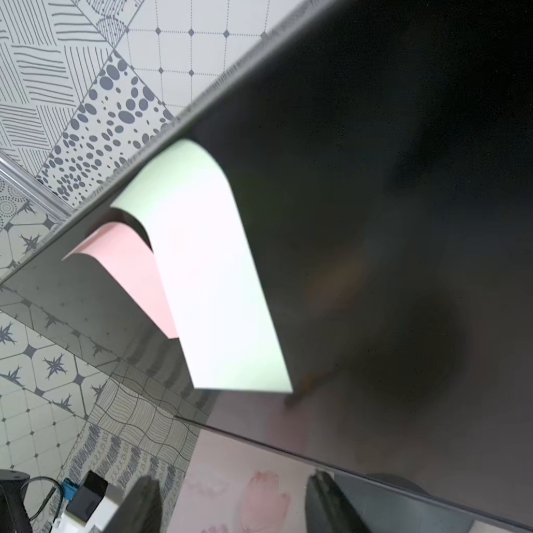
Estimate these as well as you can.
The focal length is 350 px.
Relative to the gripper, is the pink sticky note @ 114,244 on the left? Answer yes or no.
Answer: Yes.
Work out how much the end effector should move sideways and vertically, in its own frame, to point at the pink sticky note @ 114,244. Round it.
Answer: Left by 5 centimeters / up by 4 centimeters.
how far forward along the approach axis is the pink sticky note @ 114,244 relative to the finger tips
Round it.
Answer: Approx. 8 centimeters.
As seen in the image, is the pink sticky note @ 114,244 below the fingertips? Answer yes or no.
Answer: No.
